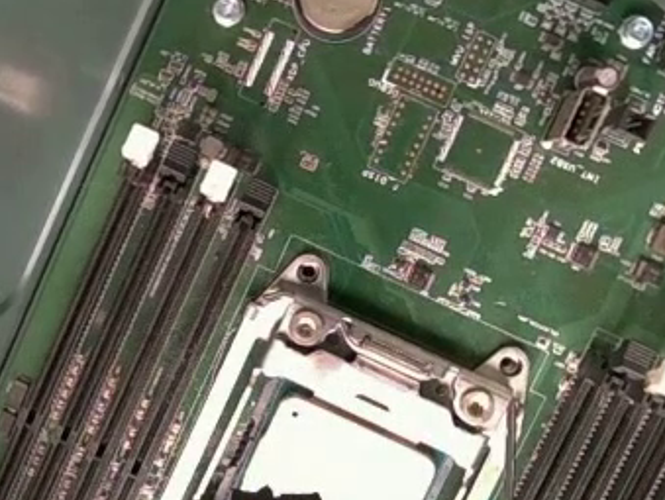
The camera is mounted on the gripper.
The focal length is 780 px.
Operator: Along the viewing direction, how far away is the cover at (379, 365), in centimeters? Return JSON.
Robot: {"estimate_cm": 19.7}
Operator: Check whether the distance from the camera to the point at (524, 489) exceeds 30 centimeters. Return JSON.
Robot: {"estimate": false}
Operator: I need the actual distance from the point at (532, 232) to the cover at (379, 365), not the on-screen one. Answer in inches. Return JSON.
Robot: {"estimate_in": 2.0}
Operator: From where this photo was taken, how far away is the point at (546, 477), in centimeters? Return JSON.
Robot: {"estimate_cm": 20.4}
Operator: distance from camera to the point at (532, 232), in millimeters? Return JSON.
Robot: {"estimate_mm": 202}
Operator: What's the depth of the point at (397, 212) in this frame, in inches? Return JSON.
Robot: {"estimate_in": 7.9}
